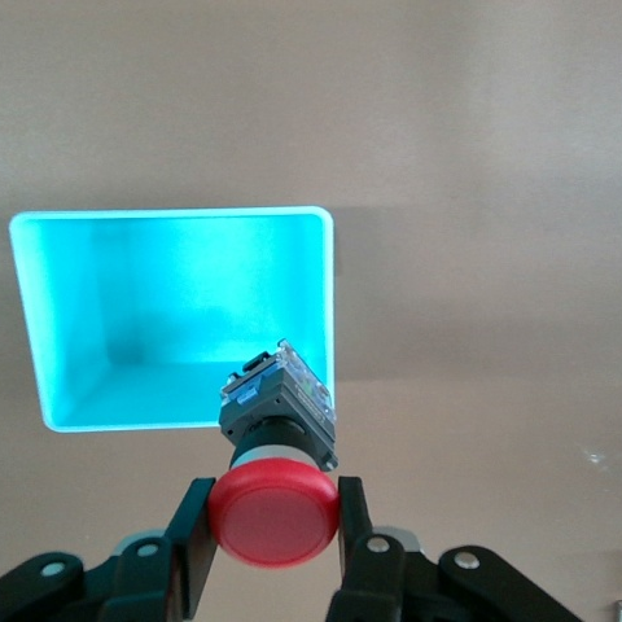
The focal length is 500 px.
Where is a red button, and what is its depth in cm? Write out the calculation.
Location: (274, 508)
Edges: (209, 512), (337, 512)
Apparent span = 337 - 209 = 128 px
Actual span ≈ 3.6 cm
Depth = focal length × actual span / apparent span = 500 × 3.6 / 128 = 14.1 cm
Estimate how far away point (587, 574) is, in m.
0.380
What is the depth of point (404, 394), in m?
0.331
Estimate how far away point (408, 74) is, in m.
0.277
